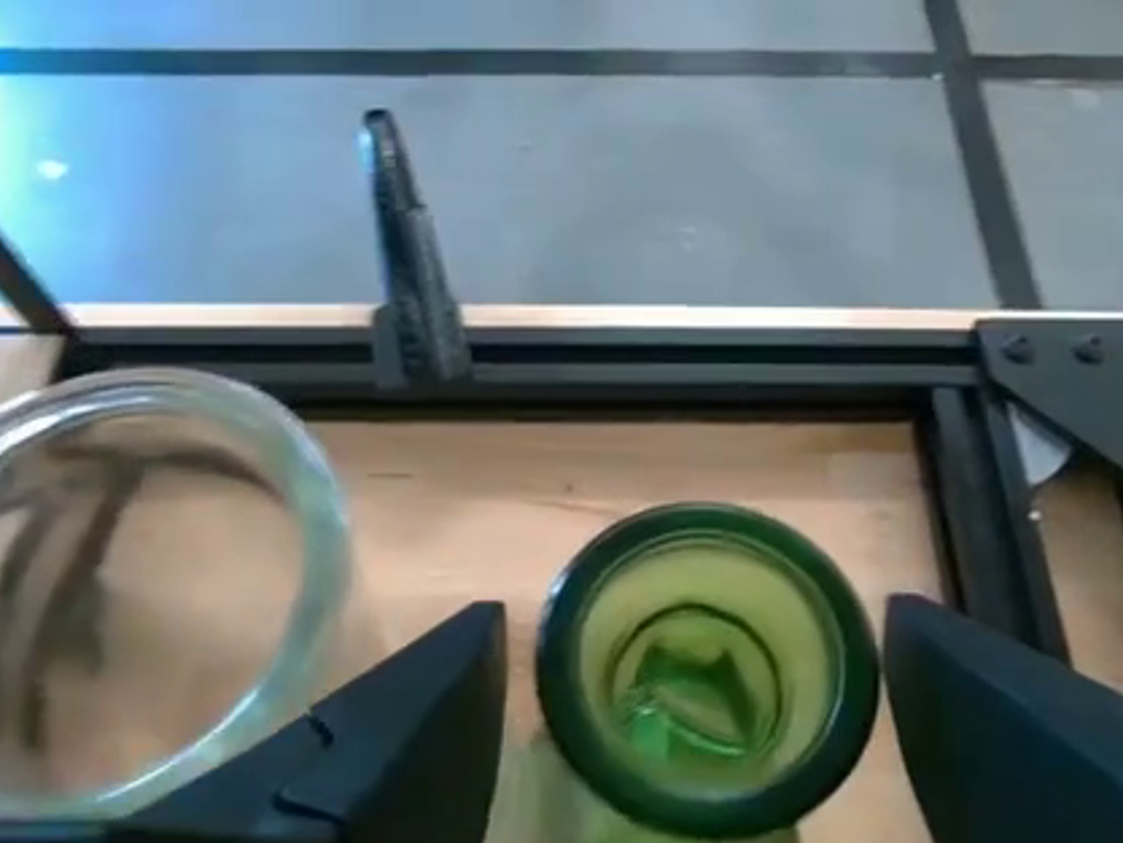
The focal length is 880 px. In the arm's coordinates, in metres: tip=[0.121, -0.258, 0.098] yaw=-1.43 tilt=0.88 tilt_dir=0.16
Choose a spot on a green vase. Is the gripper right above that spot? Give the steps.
Green vase: at (701, 671)
Spot straight below the gripper: (703, 634)
Gap right in the picture ~ 0.000 m
Gap up in the picture ~ -0.003 m
Picture right, in the arm's axes = (cos(yaw), sin(yaw)) = (cos(-1.43), sin(-1.43)) = (0.140, -0.990)
Picture up, in the arm's axes = (-sin(yaw), cos(yaw)) = (0.990, 0.140)
Move = gap right * picture right + gap up * picture up = 0.000 * (0.140, -0.990) + (-0.003) * (0.990, 0.140) = (-0.003, 0.000) m
Goal = tip + move = (0.121, -0.258) + (-0.003, 0.000) = (0.118, -0.258) m
Distance to move = sqrt((-0.003)**2 + 0.000**2) = 0.003 m
Lined up (within 0.02 m)? 0.003 < 0.02, so yes
